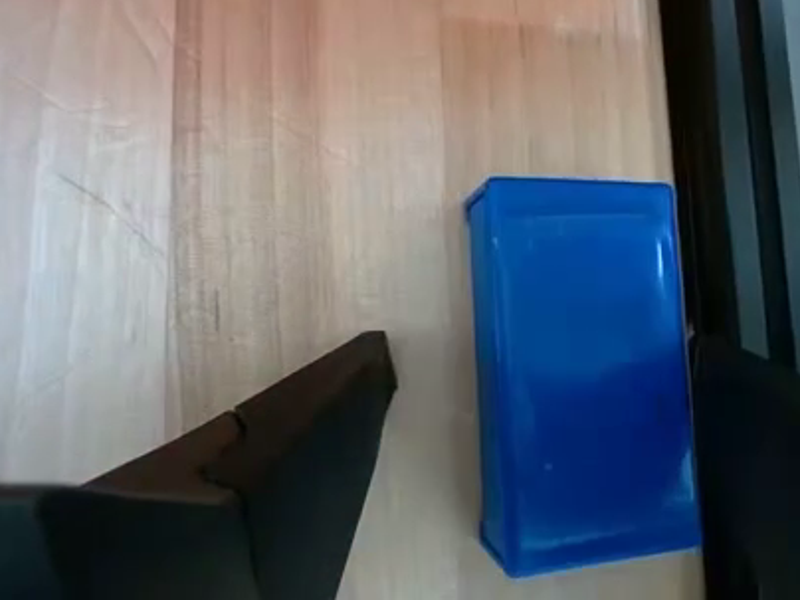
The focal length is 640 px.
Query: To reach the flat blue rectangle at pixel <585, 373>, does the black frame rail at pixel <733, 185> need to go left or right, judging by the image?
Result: Left.
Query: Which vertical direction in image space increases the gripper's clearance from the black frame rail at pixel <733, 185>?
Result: Down.
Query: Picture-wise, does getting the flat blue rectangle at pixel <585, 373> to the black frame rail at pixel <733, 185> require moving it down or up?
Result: Up.
